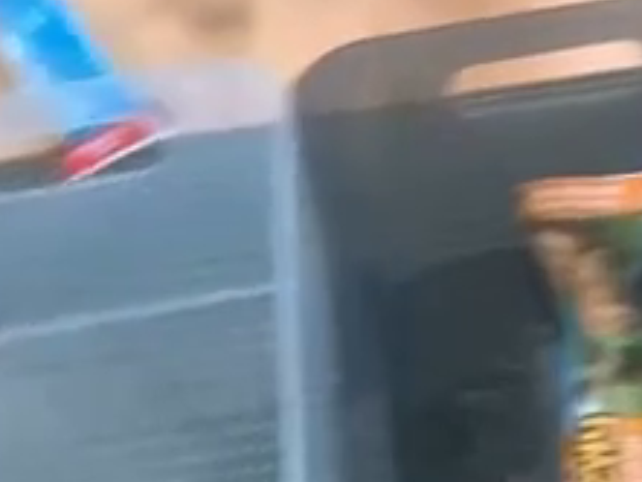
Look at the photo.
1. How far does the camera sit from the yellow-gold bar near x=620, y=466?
21.3 centimetres
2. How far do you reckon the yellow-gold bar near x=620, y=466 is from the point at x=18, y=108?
28.3 centimetres
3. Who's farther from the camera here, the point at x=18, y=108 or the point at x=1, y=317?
the point at x=18, y=108
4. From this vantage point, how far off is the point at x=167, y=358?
30.0 centimetres
